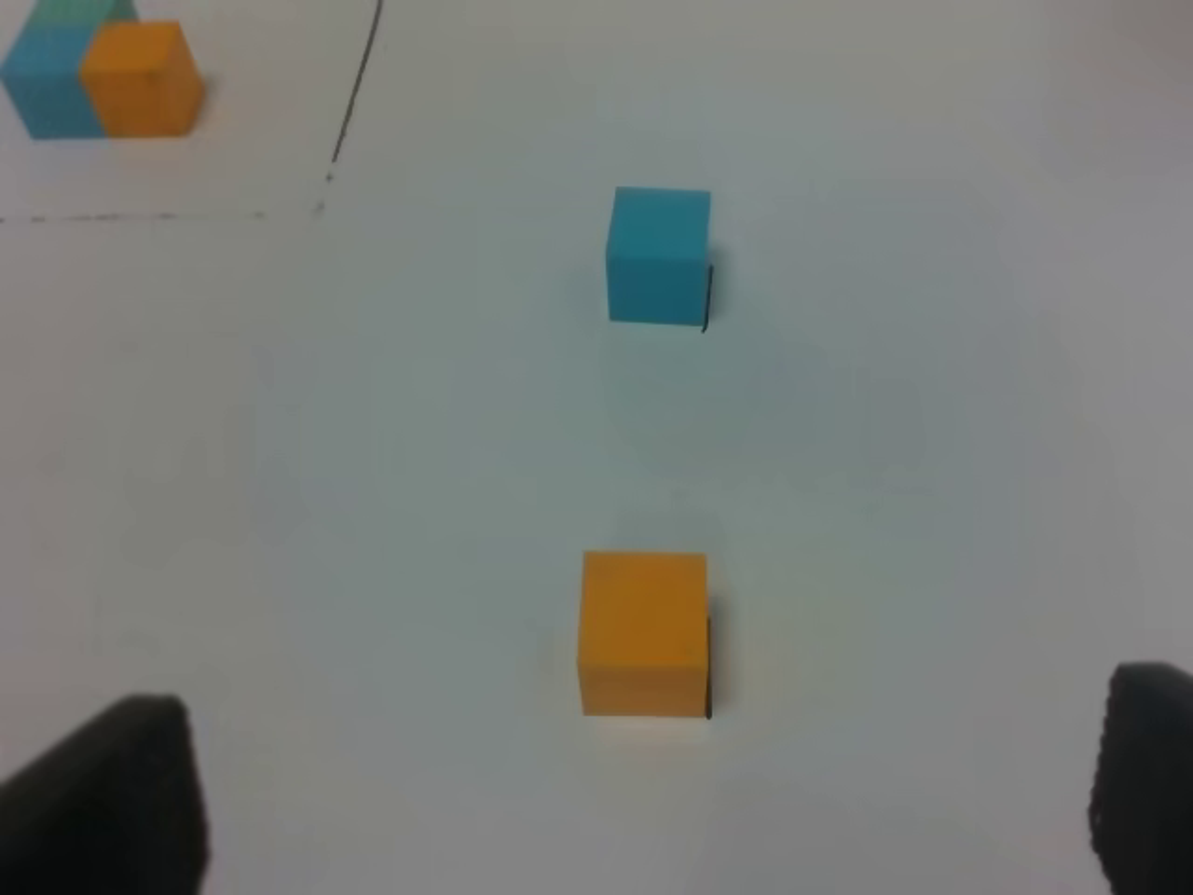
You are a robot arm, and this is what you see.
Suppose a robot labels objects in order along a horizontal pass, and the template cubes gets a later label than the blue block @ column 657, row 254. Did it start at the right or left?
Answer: Right
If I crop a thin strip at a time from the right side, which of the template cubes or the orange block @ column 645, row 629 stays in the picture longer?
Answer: The template cubes
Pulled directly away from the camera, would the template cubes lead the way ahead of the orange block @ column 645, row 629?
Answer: Yes
